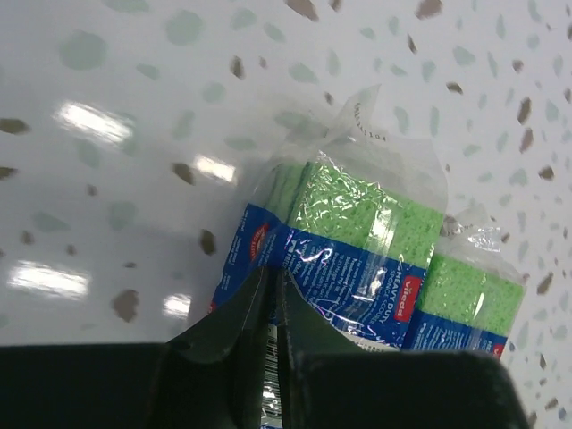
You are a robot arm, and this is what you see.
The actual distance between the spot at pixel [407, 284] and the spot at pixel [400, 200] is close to 3.9cm.
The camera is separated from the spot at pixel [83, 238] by 16.2cm.
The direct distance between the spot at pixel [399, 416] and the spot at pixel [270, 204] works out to 13.0cm.
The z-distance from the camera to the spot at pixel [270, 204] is 15.7cm.
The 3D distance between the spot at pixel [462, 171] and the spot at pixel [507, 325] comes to 11.0cm.
